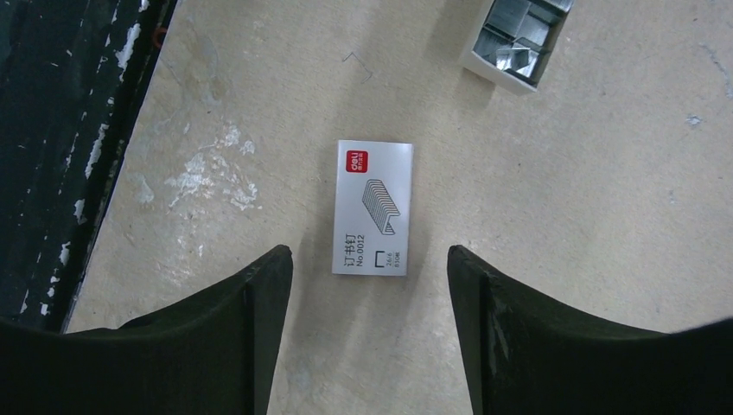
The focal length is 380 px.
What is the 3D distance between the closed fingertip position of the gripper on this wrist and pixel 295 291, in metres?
0.043

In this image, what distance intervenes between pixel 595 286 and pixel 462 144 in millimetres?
94

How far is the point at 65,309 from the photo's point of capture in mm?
161

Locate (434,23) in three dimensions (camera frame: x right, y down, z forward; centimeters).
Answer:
(2.6, -8.1, 16.0)

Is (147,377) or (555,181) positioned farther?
(555,181)

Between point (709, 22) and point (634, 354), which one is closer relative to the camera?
point (634, 354)

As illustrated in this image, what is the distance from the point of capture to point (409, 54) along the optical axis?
0.161 m

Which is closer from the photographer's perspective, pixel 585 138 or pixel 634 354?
pixel 634 354

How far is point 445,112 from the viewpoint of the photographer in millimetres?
164

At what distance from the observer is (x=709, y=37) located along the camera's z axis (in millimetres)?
169

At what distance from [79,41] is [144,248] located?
86 mm

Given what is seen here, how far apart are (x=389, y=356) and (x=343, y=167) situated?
3.59 inches

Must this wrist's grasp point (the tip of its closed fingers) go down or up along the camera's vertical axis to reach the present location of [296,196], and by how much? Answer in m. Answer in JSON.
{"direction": "up", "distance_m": 0.023}

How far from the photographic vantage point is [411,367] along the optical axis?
176mm

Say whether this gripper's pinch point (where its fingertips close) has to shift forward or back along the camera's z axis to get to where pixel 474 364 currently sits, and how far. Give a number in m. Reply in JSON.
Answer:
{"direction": "back", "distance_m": 0.037}

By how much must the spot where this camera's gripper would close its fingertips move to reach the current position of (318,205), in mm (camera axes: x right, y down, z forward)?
(-22, -19, 15)

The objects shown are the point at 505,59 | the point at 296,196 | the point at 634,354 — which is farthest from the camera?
the point at 296,196

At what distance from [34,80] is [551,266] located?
9.20 inches

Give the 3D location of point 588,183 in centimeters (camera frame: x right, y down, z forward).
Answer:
(9.9, -1.4, 17.3)

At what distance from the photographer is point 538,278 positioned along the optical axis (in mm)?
176

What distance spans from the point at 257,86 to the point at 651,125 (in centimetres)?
17.9

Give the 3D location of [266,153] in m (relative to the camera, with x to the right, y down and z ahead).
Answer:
(-0.046, -0.026, 0.161)

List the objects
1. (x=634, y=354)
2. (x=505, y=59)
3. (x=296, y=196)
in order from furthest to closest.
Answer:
(x=296, y=196)
(x=505, y=59)
(x=634, y=354)

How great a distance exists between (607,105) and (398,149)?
102mm

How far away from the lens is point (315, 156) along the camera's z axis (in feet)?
0.533

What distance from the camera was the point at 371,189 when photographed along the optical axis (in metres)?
0.150

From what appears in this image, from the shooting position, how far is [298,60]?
15.8 cm
